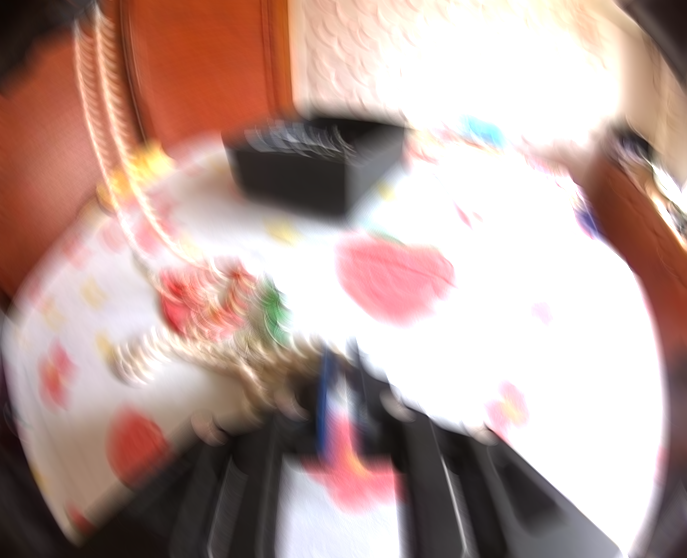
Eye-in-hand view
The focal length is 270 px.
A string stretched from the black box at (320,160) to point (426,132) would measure 127.1 centimeters.
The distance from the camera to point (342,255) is 17.9 centimeters.
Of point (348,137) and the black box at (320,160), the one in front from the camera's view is the black box at (320,160).
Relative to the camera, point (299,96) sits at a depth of 192.1 centimeters.
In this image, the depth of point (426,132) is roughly 115.7 centimeters.
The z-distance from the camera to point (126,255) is 19.1 centimeters.
